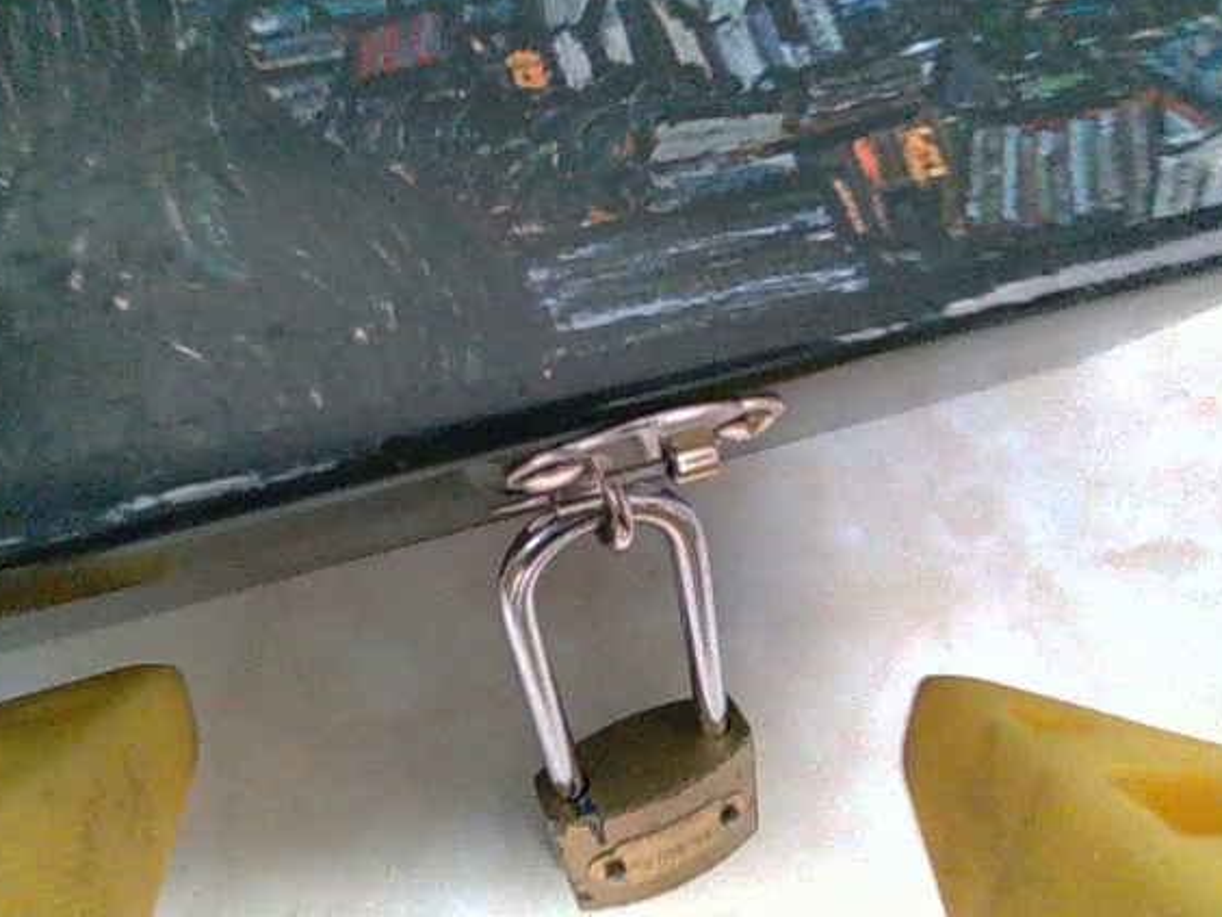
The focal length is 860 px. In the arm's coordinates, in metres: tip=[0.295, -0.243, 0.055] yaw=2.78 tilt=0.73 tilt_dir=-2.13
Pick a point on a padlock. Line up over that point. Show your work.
Padlock: at (651, 803)
Going straight down, the gripper lands at: (538, 708)
Error right in the picture ≈ 0.015 m
Error up in the picture ≈ -0.012 m
Picture right, in the arm's axes = (cos(yaw), sin(yaw)) = (cos(2.78), sin(2.78)) = (-0.935, 0.354)
Picture up, in the arm's axes = (-sin(yaw), cos(yaw)) = (-0.354, -0.935)
Move = error right · picture right + error up · picture up = 0.015 · (-0.935, 0.354) + (-0.012) · (-0.354, -0.935) = (-0.010, 0.017) m
Goal = tip + move = (0.295, -0.243) + (-0.010, 0.017) = (0.285, -0.226) m
Length of the move = √((-0.010)² + 0.017²) = 0.01972 m
Lined up to begin with (within 0.02 m)? 0.01972 < 0.02, so yes
